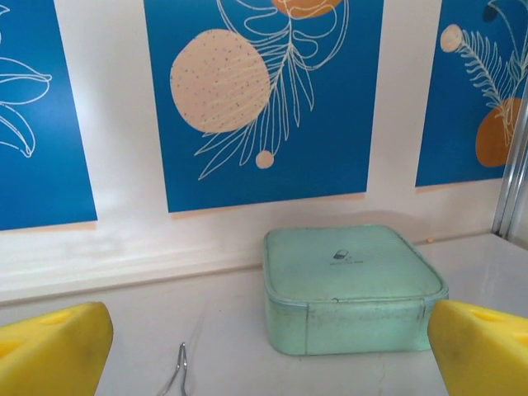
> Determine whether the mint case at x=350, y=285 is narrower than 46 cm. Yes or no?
Yes.
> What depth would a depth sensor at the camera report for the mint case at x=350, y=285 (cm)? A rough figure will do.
45 cm.
